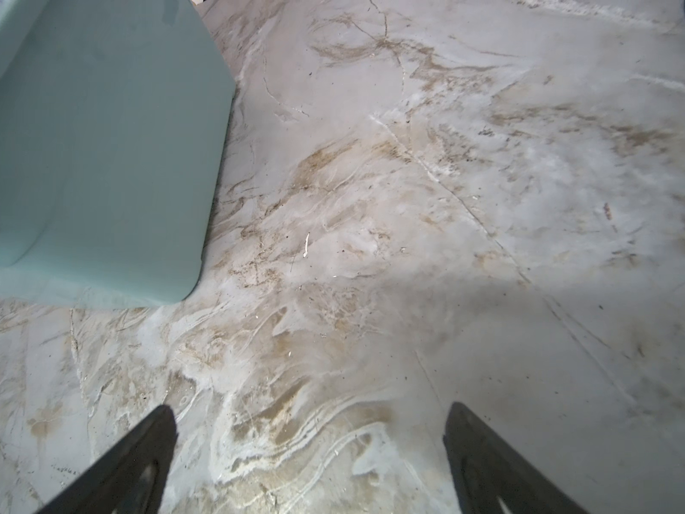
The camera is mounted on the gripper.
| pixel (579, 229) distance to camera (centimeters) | 17 |
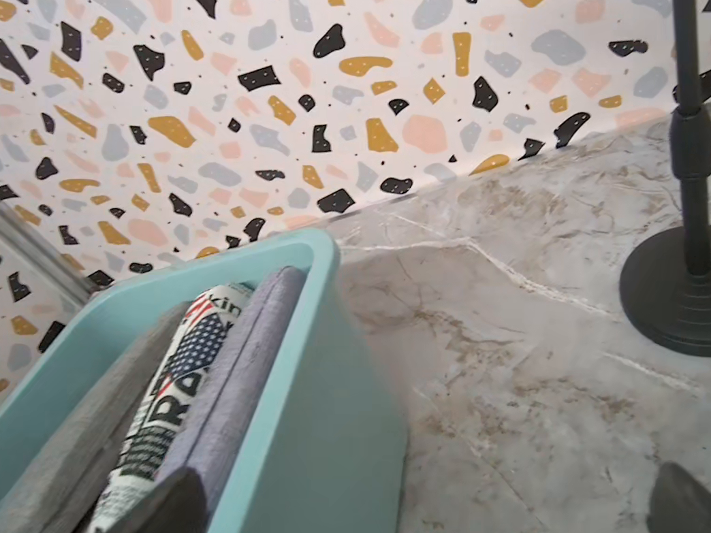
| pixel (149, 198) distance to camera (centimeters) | 77 |
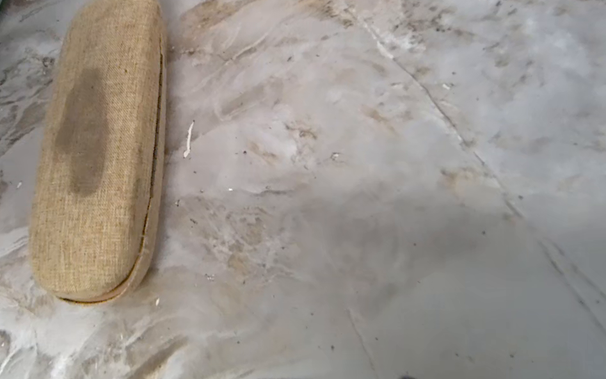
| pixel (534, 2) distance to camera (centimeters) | 21 |
